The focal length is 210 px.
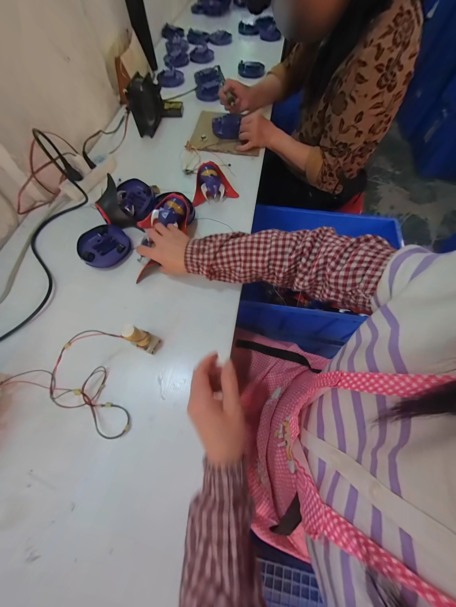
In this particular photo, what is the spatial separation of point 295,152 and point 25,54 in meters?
0.675

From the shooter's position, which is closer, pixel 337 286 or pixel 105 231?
pixel 337 286

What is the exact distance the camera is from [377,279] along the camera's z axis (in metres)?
0.251

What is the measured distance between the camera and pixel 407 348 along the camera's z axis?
0.207 meters

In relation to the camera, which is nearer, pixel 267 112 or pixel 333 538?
pixel 333 538

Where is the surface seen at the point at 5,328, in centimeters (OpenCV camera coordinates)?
(-45.6, 5.1, 42.1)

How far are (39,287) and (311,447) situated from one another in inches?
23.70

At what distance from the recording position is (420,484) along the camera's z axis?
0.154 meters

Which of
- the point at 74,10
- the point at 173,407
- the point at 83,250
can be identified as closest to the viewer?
the point at 173,407

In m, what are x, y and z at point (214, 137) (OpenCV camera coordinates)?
(-0.042, -0.537, 0.665)

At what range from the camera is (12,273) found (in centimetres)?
46.4

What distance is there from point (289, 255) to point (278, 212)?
1.585 ft

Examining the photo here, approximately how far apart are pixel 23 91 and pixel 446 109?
92.94 inches

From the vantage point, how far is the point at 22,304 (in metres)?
0.442

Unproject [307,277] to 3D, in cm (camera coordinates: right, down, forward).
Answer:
(12.6, -4.2, 32.9)

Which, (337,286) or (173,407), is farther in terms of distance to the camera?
(173,407)

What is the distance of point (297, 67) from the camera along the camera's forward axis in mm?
646

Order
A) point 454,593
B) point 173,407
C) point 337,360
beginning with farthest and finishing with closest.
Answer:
1. point 173,407
2. point 337,360
3. point 454,593

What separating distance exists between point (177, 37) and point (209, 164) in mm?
907

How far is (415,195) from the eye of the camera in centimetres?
143.5

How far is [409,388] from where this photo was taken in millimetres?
188

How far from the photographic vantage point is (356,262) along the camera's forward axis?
266 millimetres

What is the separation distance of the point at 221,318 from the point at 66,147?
60.5 cm
